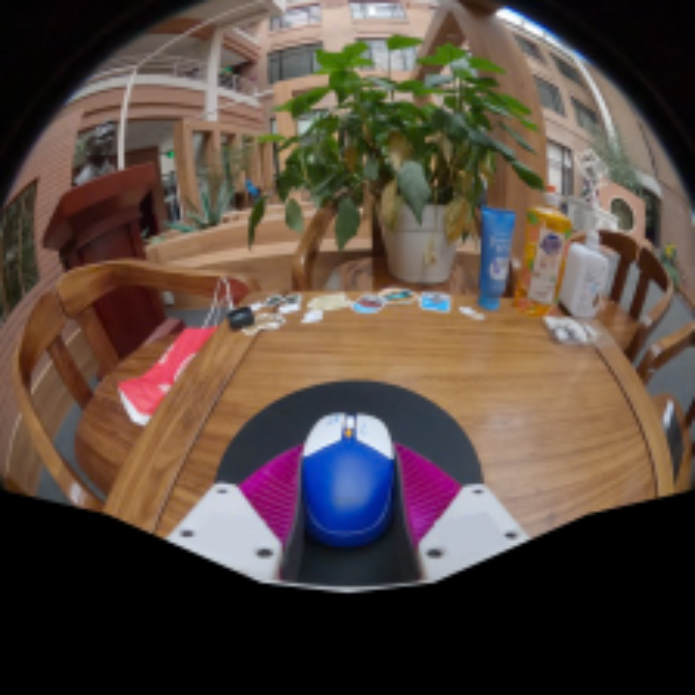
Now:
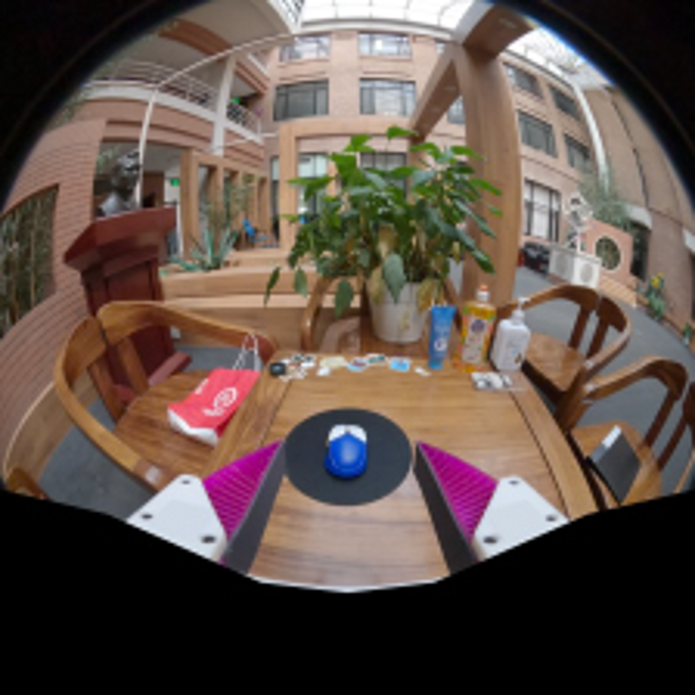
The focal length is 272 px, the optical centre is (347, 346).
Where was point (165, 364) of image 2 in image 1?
[154, 334]
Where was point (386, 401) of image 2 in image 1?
[421, 365]
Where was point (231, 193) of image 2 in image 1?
[230, 155]
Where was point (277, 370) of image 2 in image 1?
[240, 320]
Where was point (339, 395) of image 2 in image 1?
[336, 356]
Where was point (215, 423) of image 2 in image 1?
hidden
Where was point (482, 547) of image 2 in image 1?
on the gripper
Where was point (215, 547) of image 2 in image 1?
on the gripper
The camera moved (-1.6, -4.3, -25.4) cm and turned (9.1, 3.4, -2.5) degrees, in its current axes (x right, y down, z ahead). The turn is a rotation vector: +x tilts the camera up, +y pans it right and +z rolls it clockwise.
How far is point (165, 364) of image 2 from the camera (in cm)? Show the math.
Same point in image 1: (154, 334)
Lens distortion: too large to triangulate
Depth ~ 146.3 cm
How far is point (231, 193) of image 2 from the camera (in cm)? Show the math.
Same point in image 1: (230, 155)
Lens distortion: too large to triangulate
Depth ~ 483.3 cm
